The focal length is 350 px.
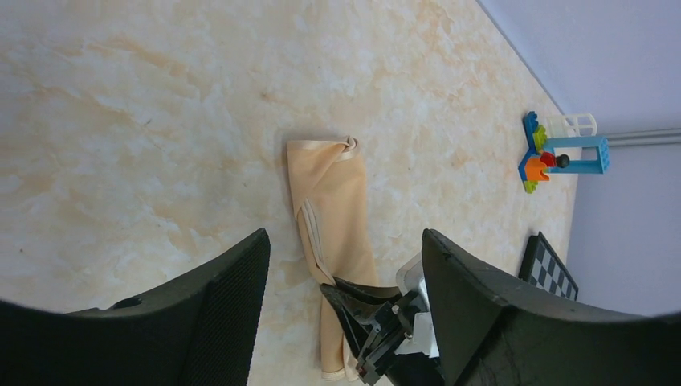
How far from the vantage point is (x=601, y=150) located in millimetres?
608

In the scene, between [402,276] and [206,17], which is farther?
[206,17]

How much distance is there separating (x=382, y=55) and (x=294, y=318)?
1.020ft

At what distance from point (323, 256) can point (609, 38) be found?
614 mm

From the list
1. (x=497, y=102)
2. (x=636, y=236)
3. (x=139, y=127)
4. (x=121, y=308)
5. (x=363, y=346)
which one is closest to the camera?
(x=121, y=308)

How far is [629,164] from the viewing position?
0.871 meters

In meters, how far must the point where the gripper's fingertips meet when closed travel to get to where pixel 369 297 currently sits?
0.175

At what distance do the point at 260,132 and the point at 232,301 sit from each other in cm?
23.5

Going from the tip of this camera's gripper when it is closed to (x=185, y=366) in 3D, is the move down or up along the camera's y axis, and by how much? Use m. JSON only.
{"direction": "down", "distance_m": 0.017}

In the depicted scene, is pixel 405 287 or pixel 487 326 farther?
pixel 405 287

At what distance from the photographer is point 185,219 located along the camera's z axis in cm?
27.6

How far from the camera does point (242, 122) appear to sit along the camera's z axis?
0.997 ft

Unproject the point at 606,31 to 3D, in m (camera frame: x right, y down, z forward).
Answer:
(0.434, -0.268, 0.570)

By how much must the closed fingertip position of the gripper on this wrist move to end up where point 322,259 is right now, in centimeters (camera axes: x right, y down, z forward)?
(-2.5, 5.0, 21.3)

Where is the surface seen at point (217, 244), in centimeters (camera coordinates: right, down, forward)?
(-10.9, 4.4, 29.3)

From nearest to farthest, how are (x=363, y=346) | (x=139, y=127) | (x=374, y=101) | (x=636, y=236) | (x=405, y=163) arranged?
(x=139, y=127)
(x=363, y=346)
(x=374, y=101)
(x=405, y=163)
(x=636, y=236)

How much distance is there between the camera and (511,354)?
69 mm

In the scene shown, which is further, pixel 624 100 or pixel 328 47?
pixel 624 100

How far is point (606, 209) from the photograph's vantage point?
87.7 cm

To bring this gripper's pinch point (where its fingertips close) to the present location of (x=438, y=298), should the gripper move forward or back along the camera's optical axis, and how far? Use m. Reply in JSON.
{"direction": "back", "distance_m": 0.028}

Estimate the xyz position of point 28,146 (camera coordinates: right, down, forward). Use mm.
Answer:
(-198, -29, 214)

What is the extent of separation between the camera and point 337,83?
14.55 inches

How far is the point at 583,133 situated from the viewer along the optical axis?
2.289ft

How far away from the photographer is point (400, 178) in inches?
17.36

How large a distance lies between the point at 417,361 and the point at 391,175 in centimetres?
22.6

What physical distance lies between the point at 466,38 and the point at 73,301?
0.566 m

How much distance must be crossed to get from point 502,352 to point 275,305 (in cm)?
28.8
